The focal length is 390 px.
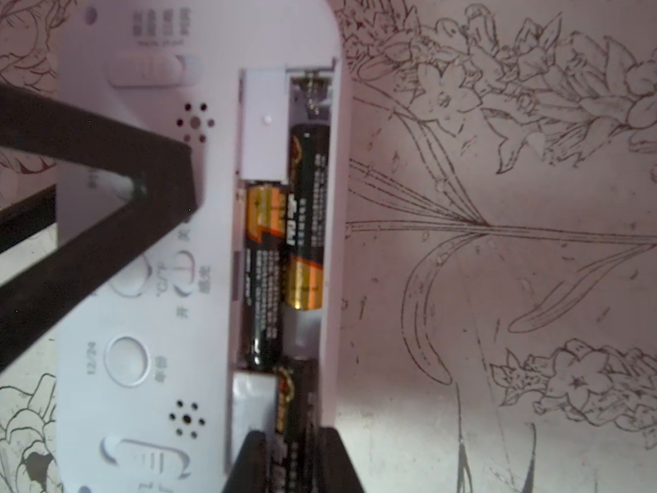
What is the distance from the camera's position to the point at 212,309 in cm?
9.4

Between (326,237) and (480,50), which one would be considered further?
(480,50)

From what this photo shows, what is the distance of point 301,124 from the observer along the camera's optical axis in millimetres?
92

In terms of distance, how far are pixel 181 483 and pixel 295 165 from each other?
8.2 centimetres

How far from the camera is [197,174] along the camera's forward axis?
0.092m

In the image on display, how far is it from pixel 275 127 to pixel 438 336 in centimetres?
8.7

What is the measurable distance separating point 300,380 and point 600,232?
0.102m

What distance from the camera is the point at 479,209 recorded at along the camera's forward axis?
13.2 cm

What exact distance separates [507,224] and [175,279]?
10.4 cm

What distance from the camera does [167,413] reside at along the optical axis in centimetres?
9.8

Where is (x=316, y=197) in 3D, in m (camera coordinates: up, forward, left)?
(0.011, 0.093, 0.003)

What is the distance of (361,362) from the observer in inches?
5.52

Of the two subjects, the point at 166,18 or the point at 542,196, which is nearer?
the point at 166,18

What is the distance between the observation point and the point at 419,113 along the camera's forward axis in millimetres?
131

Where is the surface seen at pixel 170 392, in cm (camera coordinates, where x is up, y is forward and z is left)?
(-3.5, 9.7, 4.1)

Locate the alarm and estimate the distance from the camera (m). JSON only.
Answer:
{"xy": [160, 277], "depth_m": 0.095}

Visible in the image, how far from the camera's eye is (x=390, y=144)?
13.3 centimetres

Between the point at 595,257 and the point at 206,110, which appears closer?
the point at 206,110
